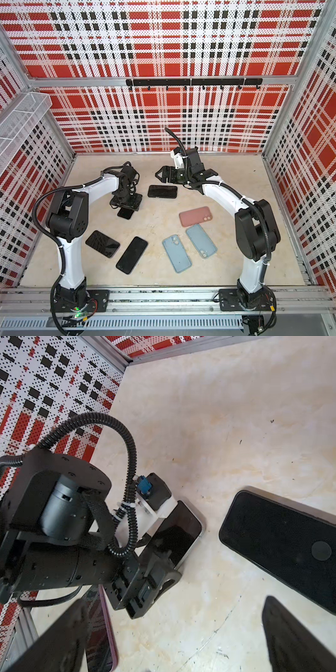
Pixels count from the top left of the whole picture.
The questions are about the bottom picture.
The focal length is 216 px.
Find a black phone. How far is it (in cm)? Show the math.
Pixel: (297, 551)
Endpoints: (281, 582), (312, 515)
Size in the image = sqrt((312 - 281)**2 + (582 - 515)**2) = 74 px
Actual size ~ 7.4 cm
Depth = focal length * actual size / size in the image = 216 * 7.4 / 74 = 21.6 cm
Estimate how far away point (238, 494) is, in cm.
28.9
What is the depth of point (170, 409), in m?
0.443
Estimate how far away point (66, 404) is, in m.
0.598
